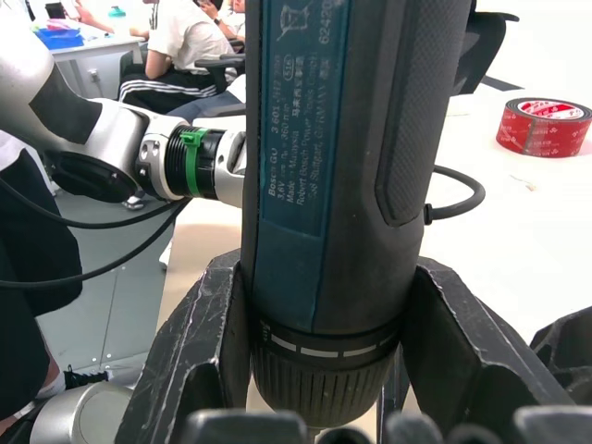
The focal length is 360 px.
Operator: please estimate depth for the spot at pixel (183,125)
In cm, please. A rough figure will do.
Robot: 28 cm
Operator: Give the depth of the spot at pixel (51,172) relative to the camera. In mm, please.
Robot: 268 mm
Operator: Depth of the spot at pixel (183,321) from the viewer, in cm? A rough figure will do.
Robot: 6 cm
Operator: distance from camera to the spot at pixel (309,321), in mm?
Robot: 69 mm
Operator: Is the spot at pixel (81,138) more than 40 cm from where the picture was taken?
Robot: no
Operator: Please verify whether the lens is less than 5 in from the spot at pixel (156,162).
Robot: no
